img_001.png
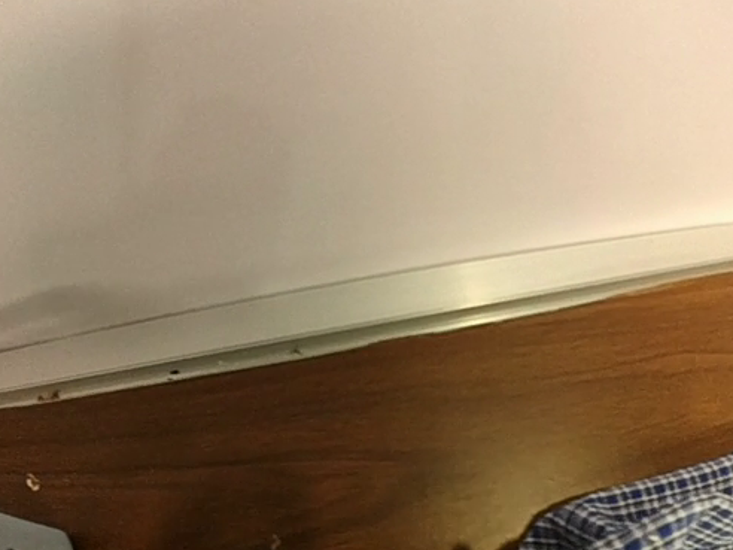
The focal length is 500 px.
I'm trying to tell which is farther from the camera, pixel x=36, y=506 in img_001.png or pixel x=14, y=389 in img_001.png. Pixel x=14, y=389 in img_001.png
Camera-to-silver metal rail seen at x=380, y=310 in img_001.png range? 7.4 inches
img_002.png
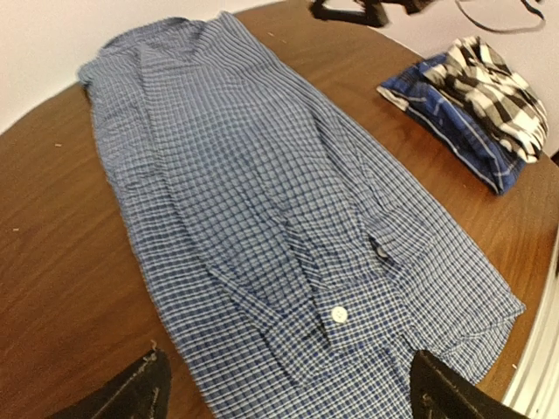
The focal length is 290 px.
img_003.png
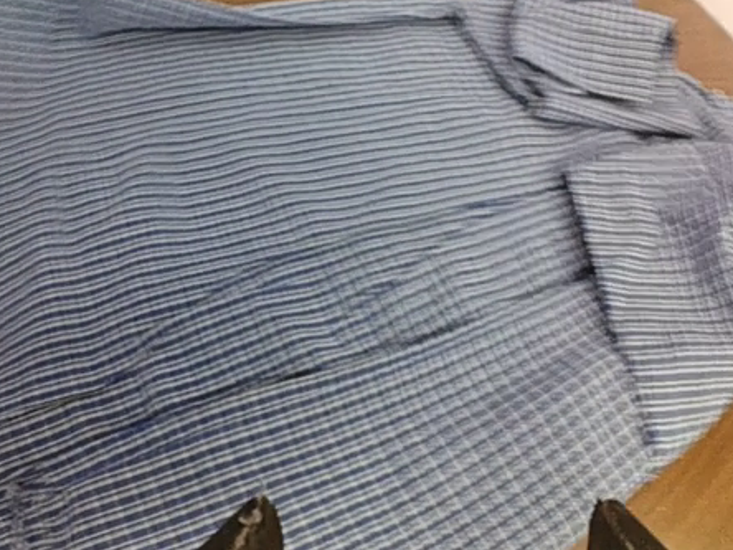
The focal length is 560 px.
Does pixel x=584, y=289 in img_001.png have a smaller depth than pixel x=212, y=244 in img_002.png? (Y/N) Y
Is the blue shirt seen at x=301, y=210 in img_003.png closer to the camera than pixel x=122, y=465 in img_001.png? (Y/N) N
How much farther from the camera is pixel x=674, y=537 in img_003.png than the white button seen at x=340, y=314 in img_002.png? 1.4 inches
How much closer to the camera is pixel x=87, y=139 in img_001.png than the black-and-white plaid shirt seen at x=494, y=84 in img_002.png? 9.1 inches
